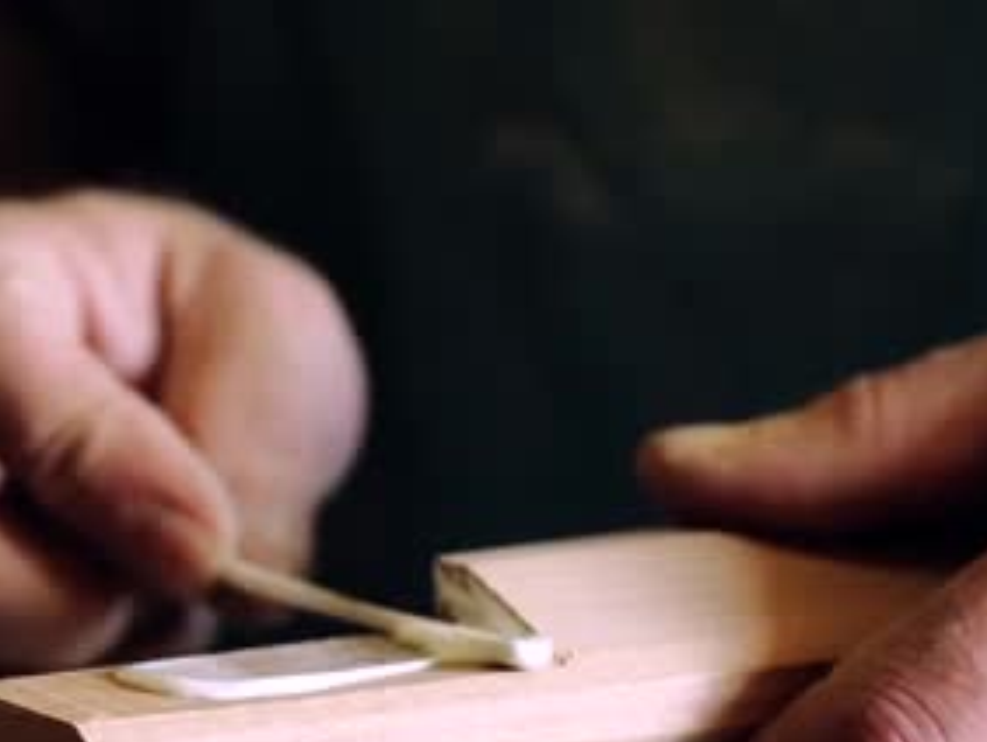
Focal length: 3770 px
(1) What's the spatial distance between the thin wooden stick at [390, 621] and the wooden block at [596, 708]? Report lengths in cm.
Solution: Estimated: 3.8 centimetres.
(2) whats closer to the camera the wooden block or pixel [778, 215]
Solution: The wooden block sits closer.
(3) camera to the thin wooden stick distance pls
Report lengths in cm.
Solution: Looks like 56.9 centimetres.
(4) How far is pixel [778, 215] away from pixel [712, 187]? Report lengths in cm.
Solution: It's about 1.4 centimetres.
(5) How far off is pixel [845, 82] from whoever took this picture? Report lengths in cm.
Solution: Approximately 68.2 centimetres.
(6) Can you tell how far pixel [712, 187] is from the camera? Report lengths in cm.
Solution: That's 69.9 centimetres.
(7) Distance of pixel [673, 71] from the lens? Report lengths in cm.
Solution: 69.8 centimetres from the camera.
